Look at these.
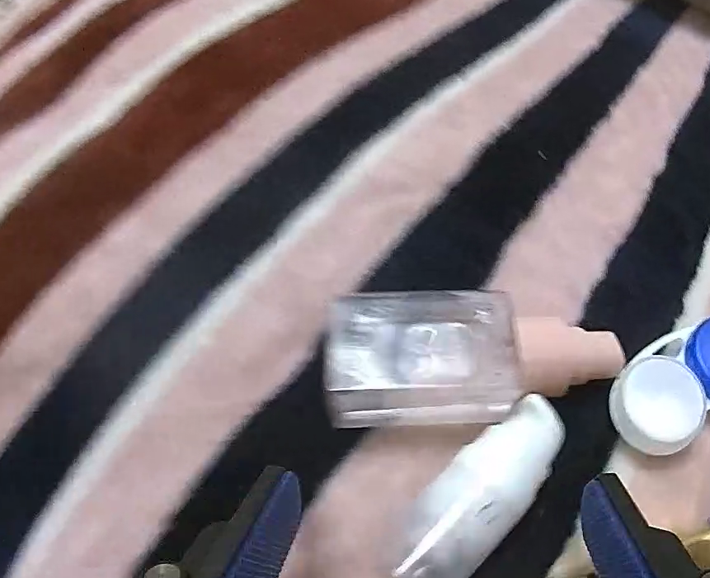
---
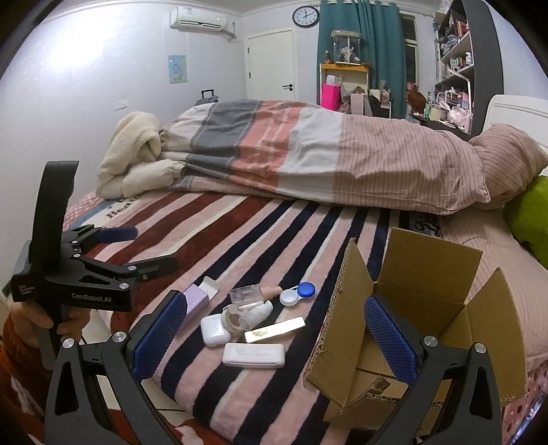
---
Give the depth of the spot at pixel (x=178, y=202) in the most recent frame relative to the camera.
Looks like 630 millimeters.
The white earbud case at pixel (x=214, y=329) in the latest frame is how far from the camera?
Maybe 280 millimeters.
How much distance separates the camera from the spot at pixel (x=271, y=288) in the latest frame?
Approximately 352 millimeters.
